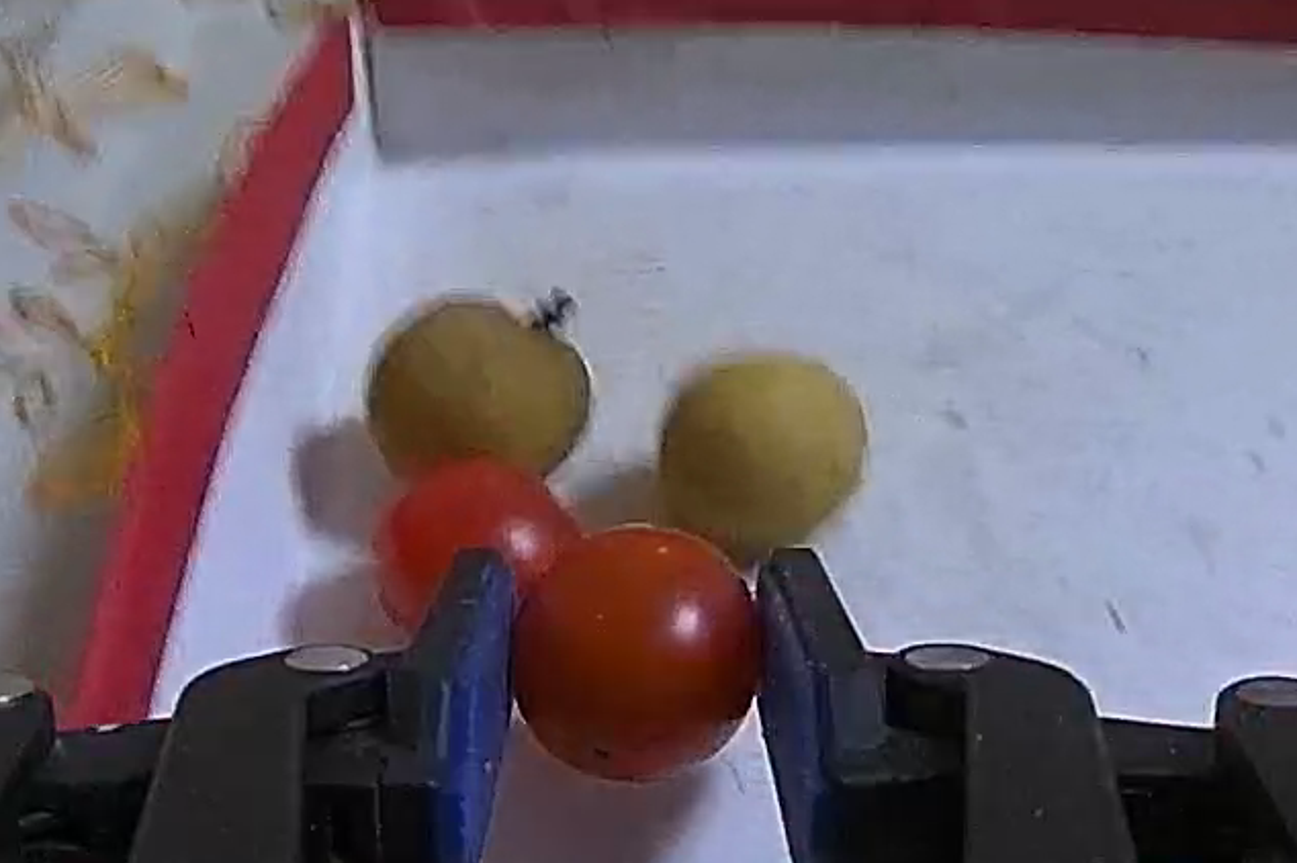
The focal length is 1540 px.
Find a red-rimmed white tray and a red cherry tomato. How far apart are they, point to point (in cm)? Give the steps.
Red-rimmed white tray: pixel (1197, 322), depth ≈ 24.1 cm
Red cherry tomato: pixel (641, 634), depth ≈ 13.0 cm
Gap across the image ≈ 9.4 cm
Depth gap = 24.1 - 13.0 = 11.1 cm
Total distance = √(gap across the image² + depth gap²) = √(9.4² + 11.1²) = 14.5 cm
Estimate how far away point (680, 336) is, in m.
0.237
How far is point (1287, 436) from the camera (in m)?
0.218
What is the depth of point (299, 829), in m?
0.079
